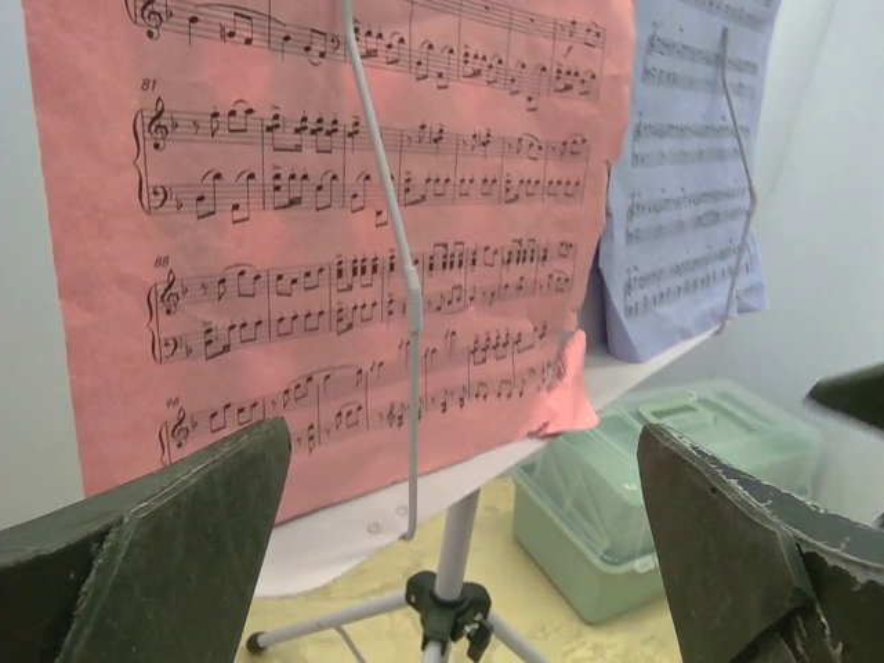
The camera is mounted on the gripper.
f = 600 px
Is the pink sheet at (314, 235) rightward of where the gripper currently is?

Nope

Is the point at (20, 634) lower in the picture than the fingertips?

Yep

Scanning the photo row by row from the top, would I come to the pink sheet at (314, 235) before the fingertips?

Yep

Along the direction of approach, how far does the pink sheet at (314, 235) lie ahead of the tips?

59 millimeters

